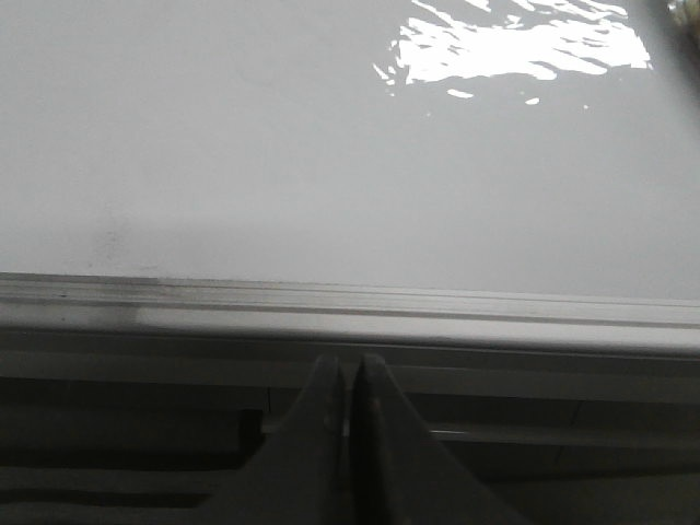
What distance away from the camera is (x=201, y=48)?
210mm

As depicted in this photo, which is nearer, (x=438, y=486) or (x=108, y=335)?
(x=438, y=486)

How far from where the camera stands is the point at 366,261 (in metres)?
0.197

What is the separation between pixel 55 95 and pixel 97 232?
0.184 ft

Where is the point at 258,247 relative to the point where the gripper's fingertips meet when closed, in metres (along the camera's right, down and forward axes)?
(-0.033, -0.030, 0.082)

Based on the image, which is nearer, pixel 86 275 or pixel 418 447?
pixel 418 447

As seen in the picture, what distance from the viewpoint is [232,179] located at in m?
0.202

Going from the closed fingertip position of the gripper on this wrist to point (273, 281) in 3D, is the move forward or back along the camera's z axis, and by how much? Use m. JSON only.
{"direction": "forward", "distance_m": 0.080}

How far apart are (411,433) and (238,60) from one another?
0.170m

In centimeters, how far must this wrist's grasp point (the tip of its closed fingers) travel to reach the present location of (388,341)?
7.6

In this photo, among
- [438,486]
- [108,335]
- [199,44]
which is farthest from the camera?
[199,44]

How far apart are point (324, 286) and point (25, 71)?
141 millimetres

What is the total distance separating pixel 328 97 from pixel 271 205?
4.7 cm

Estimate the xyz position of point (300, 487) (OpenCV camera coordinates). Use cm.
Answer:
(-0.6, 3.1, 6.8)

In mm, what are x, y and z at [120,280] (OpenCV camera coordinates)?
(-80, 14, 188)

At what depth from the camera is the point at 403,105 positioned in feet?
0.680

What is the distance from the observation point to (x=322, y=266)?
19.7 centimetres

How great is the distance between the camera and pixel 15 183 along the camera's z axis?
20.2 centimetres

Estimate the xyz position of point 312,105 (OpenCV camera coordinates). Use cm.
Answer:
(-1.5, -5.2, 20.7)

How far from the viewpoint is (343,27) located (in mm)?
212

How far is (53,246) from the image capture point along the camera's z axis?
19.8 centimetres

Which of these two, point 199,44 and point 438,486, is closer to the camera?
point 438,486

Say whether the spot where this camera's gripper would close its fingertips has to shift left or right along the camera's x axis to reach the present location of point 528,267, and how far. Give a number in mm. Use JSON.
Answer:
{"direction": "right", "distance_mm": 65}

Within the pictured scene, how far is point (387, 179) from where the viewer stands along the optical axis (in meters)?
0.202

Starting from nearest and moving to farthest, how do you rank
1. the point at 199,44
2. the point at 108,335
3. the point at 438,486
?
the point at 438,486 < the point at 108,335 < the point at 199,44

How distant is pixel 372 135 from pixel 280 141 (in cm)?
3.5
